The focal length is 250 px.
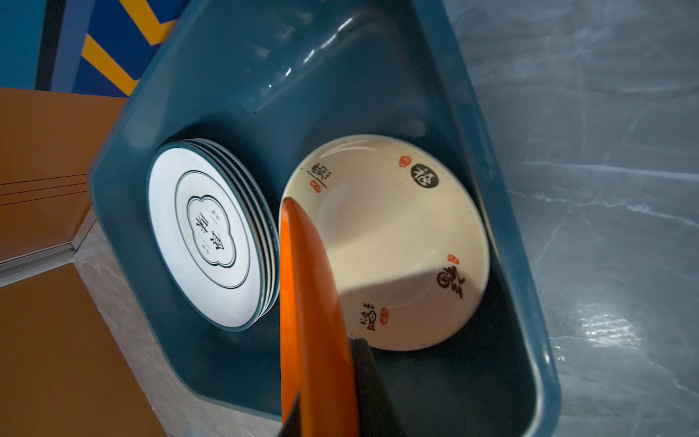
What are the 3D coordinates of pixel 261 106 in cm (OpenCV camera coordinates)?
(-6.5, -8.0, 20.1)

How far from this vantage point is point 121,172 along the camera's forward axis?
0.245 m

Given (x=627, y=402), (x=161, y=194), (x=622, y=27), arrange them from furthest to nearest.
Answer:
(x=161, y=194), (x=627, y=402), (x=622, y=27)

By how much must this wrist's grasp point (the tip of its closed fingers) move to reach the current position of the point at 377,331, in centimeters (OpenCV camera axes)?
(3.0, 3.8, 9.9)

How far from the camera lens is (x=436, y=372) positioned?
0.158 metres

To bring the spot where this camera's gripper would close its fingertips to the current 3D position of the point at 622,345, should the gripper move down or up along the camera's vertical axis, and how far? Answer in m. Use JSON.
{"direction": "down", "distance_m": 0.020}

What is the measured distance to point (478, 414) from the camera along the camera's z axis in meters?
0.126

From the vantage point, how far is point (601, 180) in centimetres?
12.4

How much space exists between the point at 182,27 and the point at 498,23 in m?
0.164

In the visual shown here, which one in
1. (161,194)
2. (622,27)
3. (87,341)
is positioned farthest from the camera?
(87,341)

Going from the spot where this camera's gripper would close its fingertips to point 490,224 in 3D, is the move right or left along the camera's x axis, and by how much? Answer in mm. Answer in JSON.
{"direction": "right", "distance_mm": 53}

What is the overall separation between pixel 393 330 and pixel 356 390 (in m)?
0.130

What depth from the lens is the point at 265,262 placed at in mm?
200

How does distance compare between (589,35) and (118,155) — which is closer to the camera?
(589,35)

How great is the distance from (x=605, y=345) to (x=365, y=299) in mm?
145

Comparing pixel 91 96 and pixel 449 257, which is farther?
pixel 91 96

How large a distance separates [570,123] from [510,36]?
5.1 cm

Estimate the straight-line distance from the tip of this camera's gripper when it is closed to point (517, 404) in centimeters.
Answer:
8.7

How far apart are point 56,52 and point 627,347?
1.534 feet

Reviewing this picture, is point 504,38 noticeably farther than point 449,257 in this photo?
No

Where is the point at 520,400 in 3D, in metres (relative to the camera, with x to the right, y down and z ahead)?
(0.079, 0.078, 0.108)

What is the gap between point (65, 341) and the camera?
0.586 meters

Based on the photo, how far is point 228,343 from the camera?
307 millimetres

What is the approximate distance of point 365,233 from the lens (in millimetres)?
185

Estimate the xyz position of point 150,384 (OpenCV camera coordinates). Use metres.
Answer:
(-0.457, 0.390, 0.590)

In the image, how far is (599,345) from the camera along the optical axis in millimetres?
143
